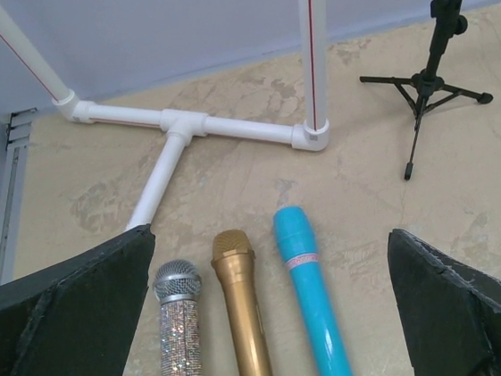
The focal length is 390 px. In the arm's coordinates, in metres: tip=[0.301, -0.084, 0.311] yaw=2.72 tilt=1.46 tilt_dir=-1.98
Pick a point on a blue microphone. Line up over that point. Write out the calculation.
Blue microphone: pixel (295, 235)
Going straight down, the gripper lands at: (308, 363)
Error right in the picture ≈ -0.009 m
Error up in the picture ≈ 0.122 m
Picture right, in the arm's axes = (cos(yaw), sin(yaw)) = (cos(2.72), sin(2.72)) = (-0.912, 0.409)
Picture up, in the arm's axes = (-sin(yaw), cos(yaw)) = (-0.409, -0.912)
Move = error right × picture right + error up × picture up = -0.009 × (-0.912, 0.409) + 0.122 × (-0.409, -0.912) = (-0.042, -0.115) m
New position = tip + move = (0.301, -0.084) + (-0.042, -0.115) = (0.259, -0.199) m
Distance to move = √((-0.042)² + (-0.115)²) = 0.122 m
Lined up already (within 0.02 m)? 0.122 ≥ 0.02, so no
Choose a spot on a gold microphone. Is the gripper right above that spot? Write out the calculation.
Gold microphone: pixel (231, 246)
Going straight down, the gripper lands at: (308, 363)
Error right in the picture ≈ -0.078 m
Error up in the picture ≈ 0.111 m
Picture right, in the arm's axes = (cos(yaw), sin(yaw)) = (cos(2.72), sin(2.72)) = (-0.912, 0.409)
Picture up, in the arm's axes = (-sin(yaw), cos(yaw)) = (-0.409, -0.912)
Move = error right × picture right + error up × picture up = -0.078 × (-0.912, 0.409) + 0.111 × (-0.409, -0.912) = (0.026, -0.133) m
New position = tip + move = (0.301, -0.084) + (0.026, -0.133) = (0.327, -0.217) m
Distance to move = √(0.026² + (-0.133)²) = 0.136 m
Lined up (within 0.02 m)? 0.136 ≥ 0.02, so no
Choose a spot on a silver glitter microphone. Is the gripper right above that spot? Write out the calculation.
Silver glitter microphone: pixel (176, 280)
Going straight down, the gripper lands at: (308, 363)
Error right in the picture ≈ -0.133 m
Error up in the picture ≈ 0.073 m
Picture right, in the arm's axes = (cos(yaw), sin(yaw)) = (cos(2.72), sin(2.72)) = (-0.912, 0.409)
Picture up, in the arm's axes = (-sin(yaw), cos(yaw)) = (-0.409, -0.912)
Move = error right × picture right + error up × picture up = -0.133 × (-0.912, 0.409) + 0.073 × (-0.409, -0.912) = (0.091, -0.121) m
New position = tip + move = (0.301, -0.084) + (0.091, -0.121) = (0.392, -0.205) m
Distance to move = √(0.091² + (-0.121)²) = 0.151 m
Lined up (within 0.02 m)? 0.151 ≥ 0.02, so no
